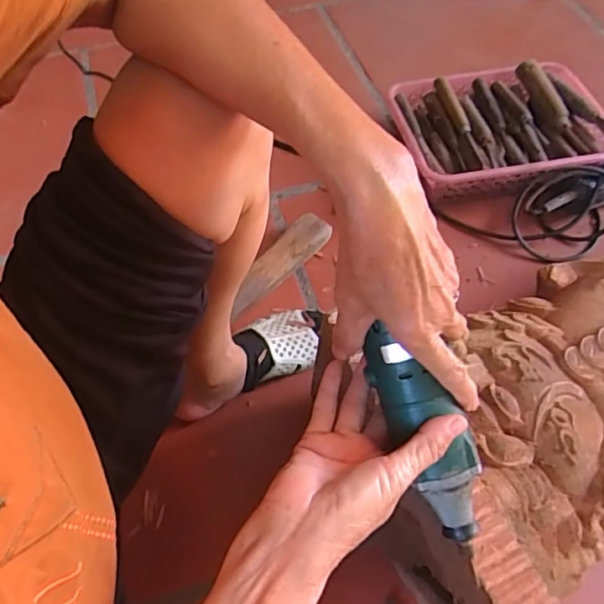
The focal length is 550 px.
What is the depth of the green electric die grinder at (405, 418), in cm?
38.3
